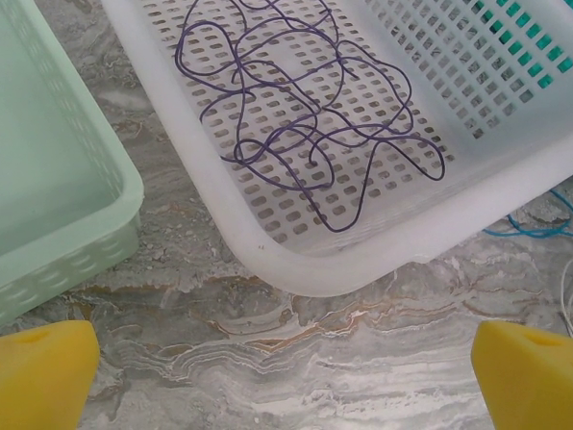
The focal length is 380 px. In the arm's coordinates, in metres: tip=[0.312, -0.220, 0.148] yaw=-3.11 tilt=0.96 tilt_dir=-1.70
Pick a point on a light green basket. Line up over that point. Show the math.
Light green basket: pixel (55, 194)
Spot straight below the gripper: (233, 375)
Offset right in the image ≈ -0.114 m
Offset up in the image ≈ 0.097 m
Image right, in the arm's axes = (cos(yaw), sin(yaw)) = (cos(-3.11), sin(-3.11)) = (-1.000, -0.032)
Image up, in the arm's axes = (-sin(yaw), cos(yaw)) = (0.032, -1.000)
Move = offset right * image right + offset up * image up = -0.114 * (-1.000, -0.032) + 0.097 * (0.032, -1.000) = (0.117, -0.093) m
New position = tip + move = (0.312, -0.220) + (0.117, -0.093) = (0.429, -0.313) m
Distance to move = sqrt(0.117^2 + (-0.093)^2) = 0.149 m
Lined up before the move (within 0.02 m)? 0.149 >= 0.02, so no
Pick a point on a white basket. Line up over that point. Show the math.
White basket: pixel (501, 111)
Spot straight below the gripper: (233, 375)
Offset right in the image ≈ 0.181 m
Offset up in the image ≈ 0.175 m
Image right, in the arm's axes = (cos(yaw), sin(yaw)) = (cos(-3.11), sin(-3.11)) = (-1.000, -0.032)
Image up, in the arm's axes = (-sin(yaw), cos(yaw)) = (0.032, -1.000)
Move = offset right * image right + offset up * image up = 0.181 * (-1.000, -0.032) + 0.175 * (0.032, -1.000) = (-0.175, -0.181) m
New position = tip + move = (0.312, -0.220) + (-0.175, -0.181) = (0.137, -0.401) m
Distance to move = sqrt((-0.175)^2 + (-0.181)^2) = 0.252 m
Lined up before the move (within 0.02 m)? 0.252 >= 0.02, so no
